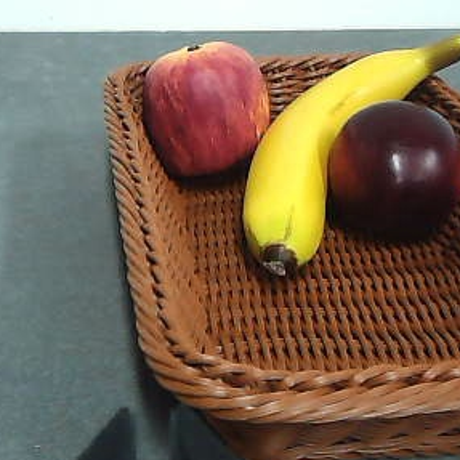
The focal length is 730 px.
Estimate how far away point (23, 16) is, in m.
0.698
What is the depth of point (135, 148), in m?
0.347
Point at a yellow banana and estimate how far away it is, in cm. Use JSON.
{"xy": [287, 181], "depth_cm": 34.6}
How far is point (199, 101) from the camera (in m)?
0.383
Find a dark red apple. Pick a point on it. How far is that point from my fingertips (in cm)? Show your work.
Where the fingertips would meet: at (160, 428), depth ≈ 12.3 cm
Dark red apple: at (204, 92), depth ≈ 38.3 cm
Forward = object depth − fingertip depth = 38.3 − 12.3 = 26.0 cm
Right of the fingertips ≈ 2.5 cm
Down from the fingertips ≈ -11.5 cm
Distance = √(forward² + right² + down²) = √(26.0² + 2.5² + (-11.5)²) = 28.5 cm
